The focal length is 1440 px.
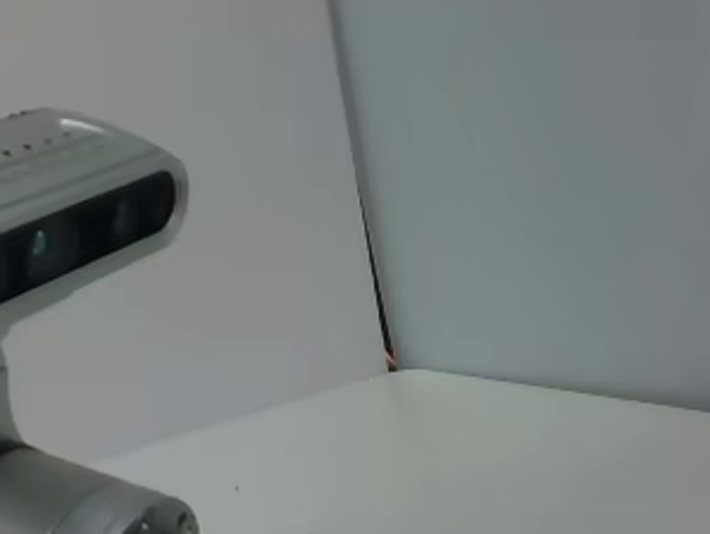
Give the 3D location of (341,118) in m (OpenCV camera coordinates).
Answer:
(-0.008, -0.096, 0.927)

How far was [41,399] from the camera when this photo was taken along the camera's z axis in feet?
2.739

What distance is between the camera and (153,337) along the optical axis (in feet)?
2.855

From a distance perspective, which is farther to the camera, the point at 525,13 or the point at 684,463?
the point at 525,13

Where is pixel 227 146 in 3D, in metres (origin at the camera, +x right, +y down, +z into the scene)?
(-0.078, -0.074, 0.887)

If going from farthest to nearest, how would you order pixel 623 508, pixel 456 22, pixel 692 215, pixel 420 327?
pixel 420 327, pixel 456 22, pixel 692 215, pixel 623 508

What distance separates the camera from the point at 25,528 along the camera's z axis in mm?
320

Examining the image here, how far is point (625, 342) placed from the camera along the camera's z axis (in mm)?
774

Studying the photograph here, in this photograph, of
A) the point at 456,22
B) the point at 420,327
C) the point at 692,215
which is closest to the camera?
the point at 692,215

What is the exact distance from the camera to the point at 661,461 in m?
0.676

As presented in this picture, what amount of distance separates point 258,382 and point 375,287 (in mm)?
105

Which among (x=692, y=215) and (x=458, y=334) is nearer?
(x=692, y=215)

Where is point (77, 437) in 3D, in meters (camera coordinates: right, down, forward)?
(-0.165, 0.101, 0.849)

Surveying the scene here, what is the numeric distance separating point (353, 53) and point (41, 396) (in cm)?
28.7

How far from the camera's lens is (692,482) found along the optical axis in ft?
2.093

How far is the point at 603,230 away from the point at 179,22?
28.6 centimetres

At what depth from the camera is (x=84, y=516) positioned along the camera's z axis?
12.65 inches

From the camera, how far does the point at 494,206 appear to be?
834 millimetres

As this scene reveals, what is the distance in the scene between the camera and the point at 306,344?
0.928 m

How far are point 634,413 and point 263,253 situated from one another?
0.266m

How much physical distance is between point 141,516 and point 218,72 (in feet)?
1.919

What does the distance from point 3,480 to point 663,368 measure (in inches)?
19.25

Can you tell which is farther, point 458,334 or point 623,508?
point 458,334
